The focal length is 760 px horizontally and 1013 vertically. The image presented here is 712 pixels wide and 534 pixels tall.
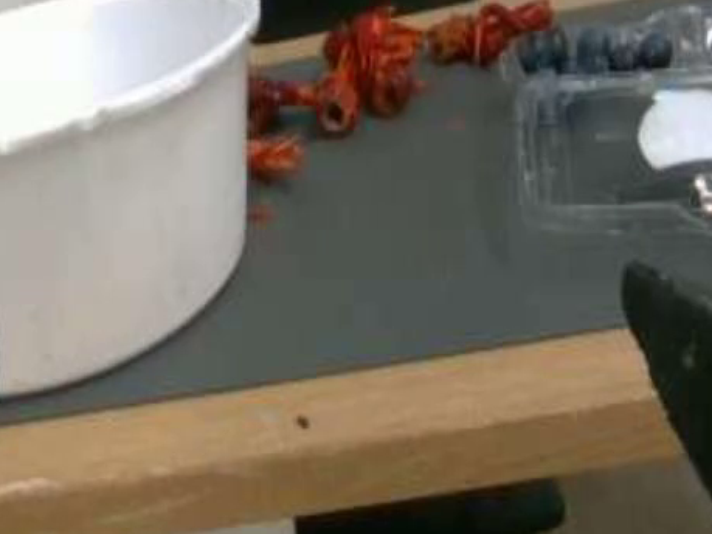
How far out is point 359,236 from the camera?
0.39 metres

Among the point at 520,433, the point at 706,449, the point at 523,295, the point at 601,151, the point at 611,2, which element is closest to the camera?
the point at 706,449

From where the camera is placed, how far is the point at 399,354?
31.1 cm

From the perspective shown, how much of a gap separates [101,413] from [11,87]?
0.681 ft

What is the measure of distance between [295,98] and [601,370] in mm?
287

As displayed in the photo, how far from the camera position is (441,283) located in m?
0.35

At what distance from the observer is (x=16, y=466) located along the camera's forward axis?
0.28 meters

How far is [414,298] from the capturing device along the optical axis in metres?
0.34

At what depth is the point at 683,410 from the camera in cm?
11.3

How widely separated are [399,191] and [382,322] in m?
0.11

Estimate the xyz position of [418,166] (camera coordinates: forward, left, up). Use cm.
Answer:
(45.1, -3.5, 4.4)

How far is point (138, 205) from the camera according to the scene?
0.959 ft

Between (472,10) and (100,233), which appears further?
(472,10)

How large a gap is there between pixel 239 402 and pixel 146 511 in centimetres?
4.8

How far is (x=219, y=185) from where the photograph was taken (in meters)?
0.33

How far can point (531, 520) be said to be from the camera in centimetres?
127.8

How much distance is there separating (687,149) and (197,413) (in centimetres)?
22.5

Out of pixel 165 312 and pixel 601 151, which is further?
pixel 601 151

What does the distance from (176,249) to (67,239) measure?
0.05 m

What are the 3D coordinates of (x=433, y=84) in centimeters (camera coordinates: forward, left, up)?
(56.0, -5.4, 9.9)

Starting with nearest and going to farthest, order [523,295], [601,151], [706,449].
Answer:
[706,449]
[523,295]
[601,151]

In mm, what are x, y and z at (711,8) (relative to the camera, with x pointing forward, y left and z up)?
(490, -213, 118)

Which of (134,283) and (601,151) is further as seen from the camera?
(601,151)
